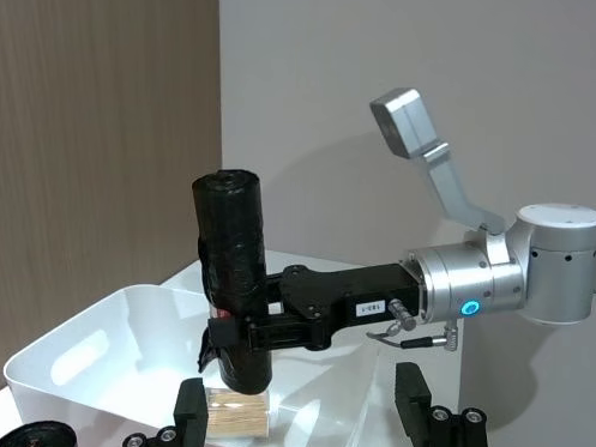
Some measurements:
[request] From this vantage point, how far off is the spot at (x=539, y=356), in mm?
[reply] roughly 867mm
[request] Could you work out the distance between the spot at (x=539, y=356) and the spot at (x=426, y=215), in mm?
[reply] roughly 335mm
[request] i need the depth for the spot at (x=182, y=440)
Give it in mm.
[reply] roughly 150mm
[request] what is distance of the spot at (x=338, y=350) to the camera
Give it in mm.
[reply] roughly 489mm
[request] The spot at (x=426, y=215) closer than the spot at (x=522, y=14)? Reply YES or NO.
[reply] NO
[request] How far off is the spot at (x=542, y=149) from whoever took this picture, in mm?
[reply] roughly 756mm
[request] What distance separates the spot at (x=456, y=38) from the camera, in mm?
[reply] roughly 746mm
